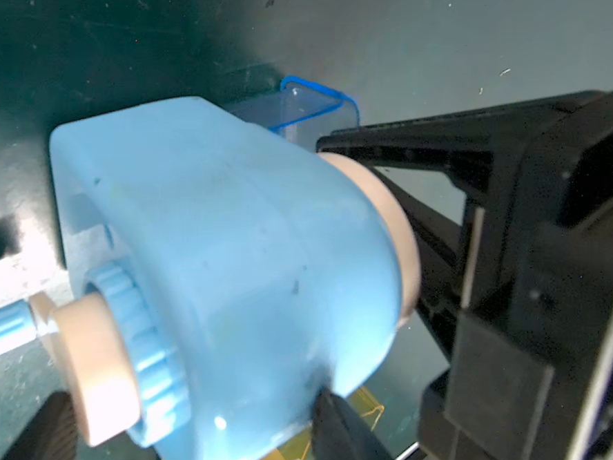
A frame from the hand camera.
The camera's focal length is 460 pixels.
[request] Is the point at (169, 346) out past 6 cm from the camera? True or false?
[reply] True
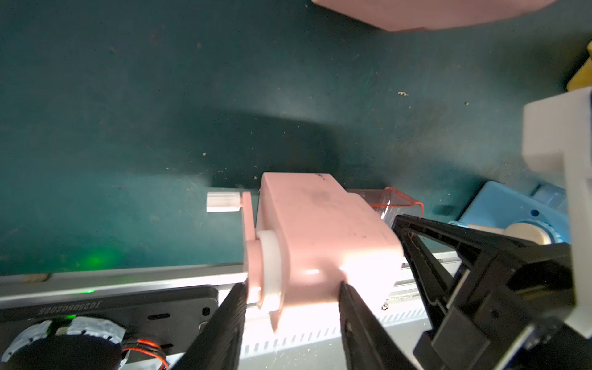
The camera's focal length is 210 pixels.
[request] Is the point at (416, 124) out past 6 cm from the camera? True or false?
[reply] True
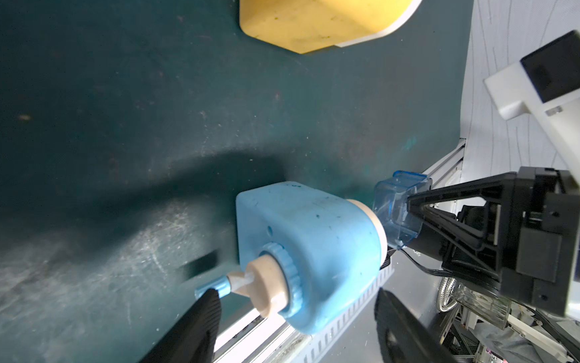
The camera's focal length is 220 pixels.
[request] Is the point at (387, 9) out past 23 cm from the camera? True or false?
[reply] False
